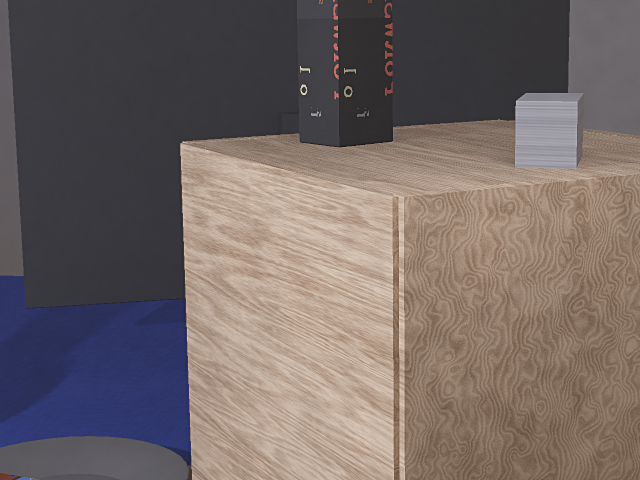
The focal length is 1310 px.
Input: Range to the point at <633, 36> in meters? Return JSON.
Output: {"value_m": 3.56}
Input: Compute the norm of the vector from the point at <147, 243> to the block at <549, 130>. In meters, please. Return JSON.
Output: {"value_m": 0.69}
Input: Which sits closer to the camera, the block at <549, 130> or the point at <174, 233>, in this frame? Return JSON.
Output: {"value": "block at <549, 130>"}
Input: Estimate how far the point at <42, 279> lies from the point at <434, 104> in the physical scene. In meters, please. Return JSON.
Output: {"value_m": 0.45}
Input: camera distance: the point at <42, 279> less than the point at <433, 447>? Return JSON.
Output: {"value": false}
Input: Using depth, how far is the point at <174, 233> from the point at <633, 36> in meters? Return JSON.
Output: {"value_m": 2.49}
